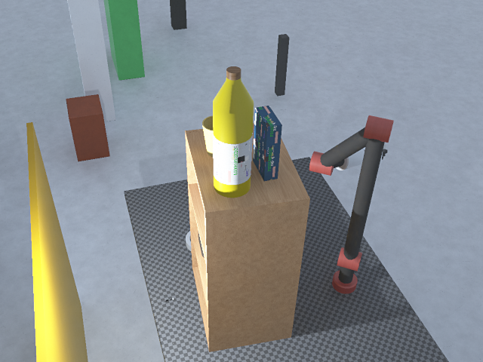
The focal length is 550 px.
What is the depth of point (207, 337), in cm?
163.3
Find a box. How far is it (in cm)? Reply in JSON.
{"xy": [266, 142], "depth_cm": 126.3}
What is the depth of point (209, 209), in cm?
125.7
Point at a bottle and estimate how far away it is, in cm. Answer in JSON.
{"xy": [232, 136], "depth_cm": 117.7}
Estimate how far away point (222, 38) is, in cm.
463.2
